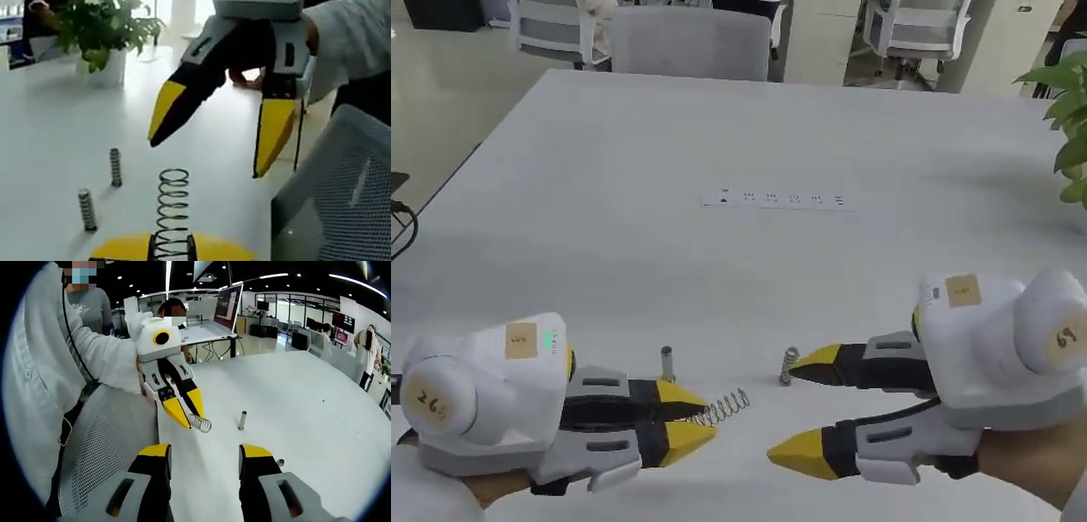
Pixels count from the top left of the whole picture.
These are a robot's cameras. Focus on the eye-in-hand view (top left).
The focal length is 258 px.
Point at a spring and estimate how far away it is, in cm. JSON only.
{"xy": [173, 216], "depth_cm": 30.8}
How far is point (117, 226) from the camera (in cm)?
28.4
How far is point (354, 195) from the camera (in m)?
0.209
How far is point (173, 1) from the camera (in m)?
4.788
